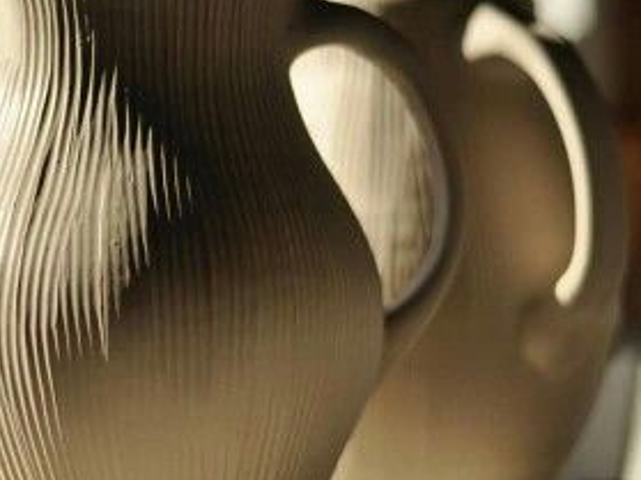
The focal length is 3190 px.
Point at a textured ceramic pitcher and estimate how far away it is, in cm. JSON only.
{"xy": [141, 281], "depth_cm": 94.5}
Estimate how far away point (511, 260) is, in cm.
109.9
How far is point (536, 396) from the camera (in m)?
1.10
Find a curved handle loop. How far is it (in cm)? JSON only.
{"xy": [433, 136], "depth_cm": 103.3}
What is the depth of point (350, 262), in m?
0.98
